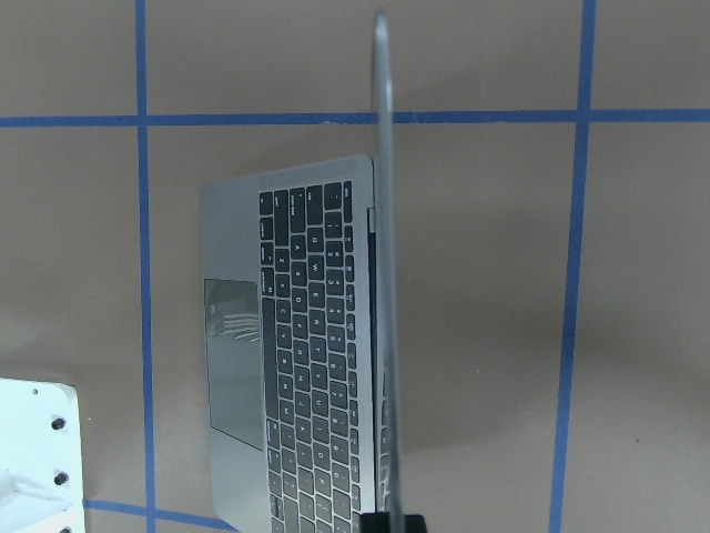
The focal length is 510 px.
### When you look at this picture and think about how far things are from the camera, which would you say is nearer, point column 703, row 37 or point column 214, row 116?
point column 703, row 37

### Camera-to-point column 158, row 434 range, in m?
around 0.527m

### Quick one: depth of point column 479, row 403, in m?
around 0.457m

